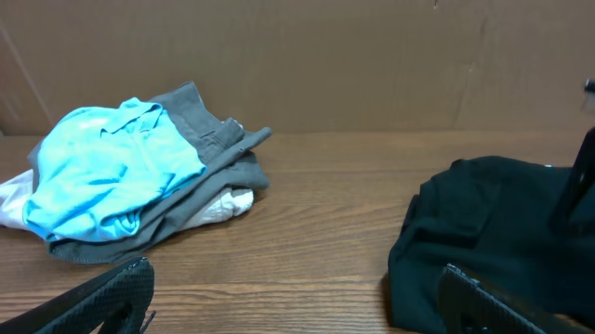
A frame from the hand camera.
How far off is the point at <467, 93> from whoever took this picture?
Maybe 59.8cm.
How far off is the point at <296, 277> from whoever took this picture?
Maybe 30.0cm.
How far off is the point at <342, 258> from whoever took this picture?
Maybe 32.3cm.
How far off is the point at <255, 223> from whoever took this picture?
Maybe 37.1cm.
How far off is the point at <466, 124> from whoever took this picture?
Maybe 63.5cm.
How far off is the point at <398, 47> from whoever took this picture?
Maybe 54.2cm.
